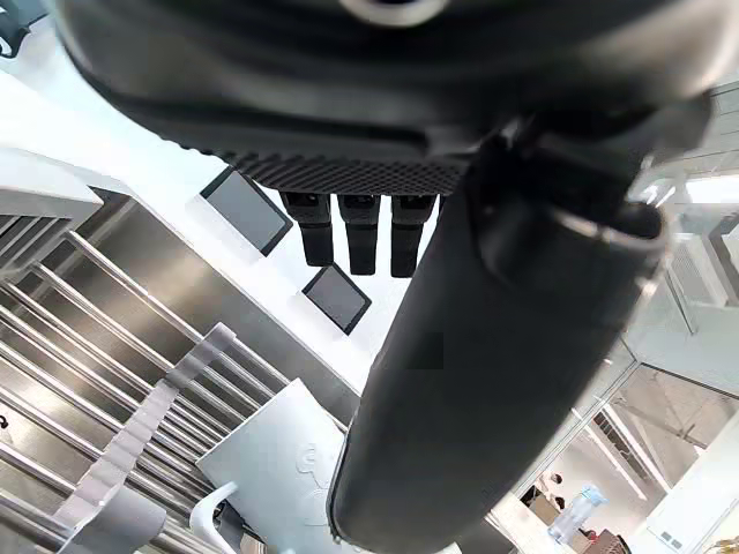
**Question:** Which is farther out, point (558, 42) or point (483, 487)?
**Answer:** point (483, 487)

**Question:** What's the camera depth reading for point (443, 500)? (Unit: mm) No need to be exact.
**Answer:** ~67 mm

**Question:** What is the true 3D distance from point (558, 42) to point (176, 118)? (Unit: mm) No need to be exact.
**Answer:** ~48 mm

**Question:** Camera distance of point (176, 118)? (Unit: mm) No need to be exact.
**Answer:** ~47 mm

**Question:** How far from the camera would you say point (375, 426) is? (Unit: mm) No need to be exact.
**Answer:** ~66 mm

